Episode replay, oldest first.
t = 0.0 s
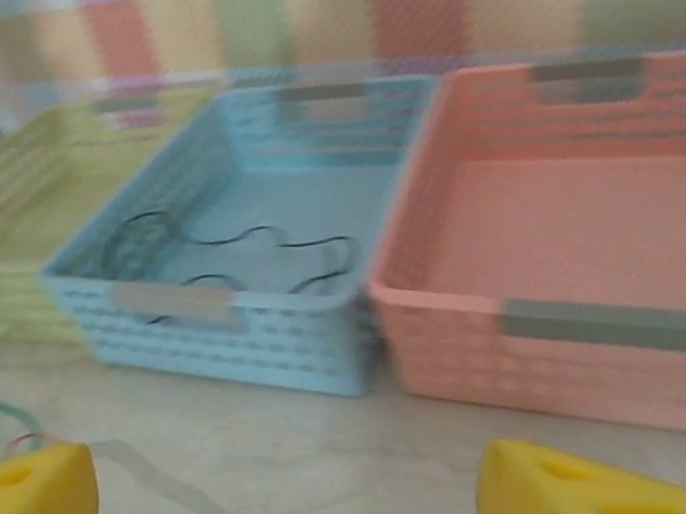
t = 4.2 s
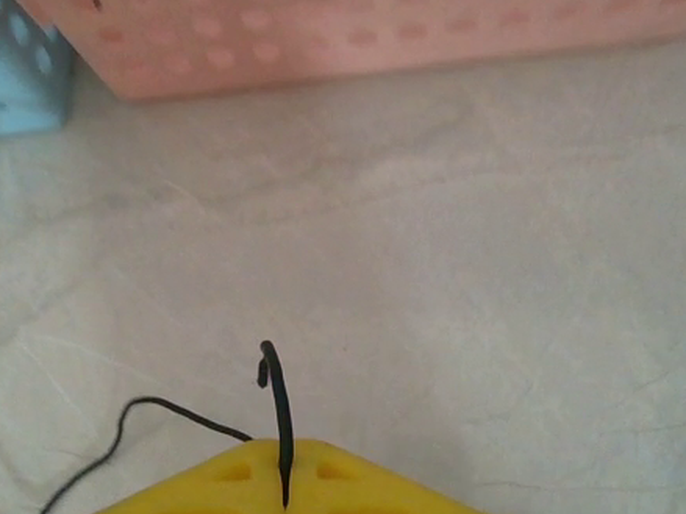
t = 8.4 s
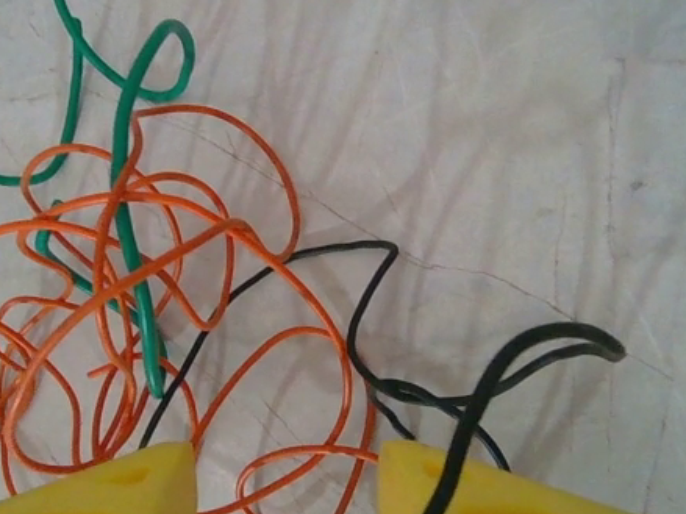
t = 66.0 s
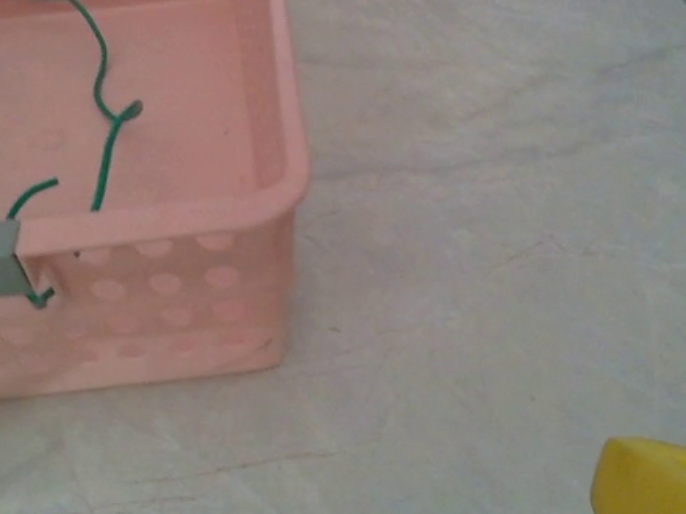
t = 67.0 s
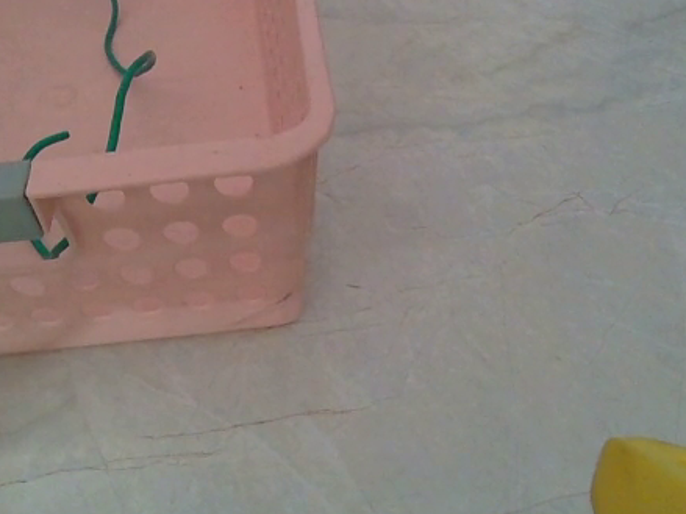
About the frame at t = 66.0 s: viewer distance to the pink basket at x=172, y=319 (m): 0.161
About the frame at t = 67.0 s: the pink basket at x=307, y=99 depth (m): 0.140
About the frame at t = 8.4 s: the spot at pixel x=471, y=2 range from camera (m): 0.146
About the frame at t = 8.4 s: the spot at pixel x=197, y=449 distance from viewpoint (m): 0.149
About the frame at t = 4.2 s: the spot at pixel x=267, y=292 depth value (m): 0.186
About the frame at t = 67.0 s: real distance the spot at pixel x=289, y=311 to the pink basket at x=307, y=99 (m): 0.072
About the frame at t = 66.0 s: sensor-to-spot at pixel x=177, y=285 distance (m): 0.147
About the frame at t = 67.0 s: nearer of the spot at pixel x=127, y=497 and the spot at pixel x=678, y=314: spot at pixel x=127, y=497
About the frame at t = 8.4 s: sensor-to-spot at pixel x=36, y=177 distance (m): 0.178
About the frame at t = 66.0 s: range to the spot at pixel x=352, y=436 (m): 0.186
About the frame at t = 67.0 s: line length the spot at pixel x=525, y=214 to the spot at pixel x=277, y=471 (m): 0.127
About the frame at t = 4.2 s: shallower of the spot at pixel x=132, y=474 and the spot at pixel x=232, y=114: spot at pixel x=132, y=474
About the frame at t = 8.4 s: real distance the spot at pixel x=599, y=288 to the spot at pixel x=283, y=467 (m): 0.080
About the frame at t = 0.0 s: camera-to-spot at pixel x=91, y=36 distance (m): 0.694
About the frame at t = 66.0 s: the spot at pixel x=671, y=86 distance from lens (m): 0.317
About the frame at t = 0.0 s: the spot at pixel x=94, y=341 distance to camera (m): 0.395
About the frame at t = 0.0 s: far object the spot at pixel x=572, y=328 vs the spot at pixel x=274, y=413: spot at pixel x=274, y=413
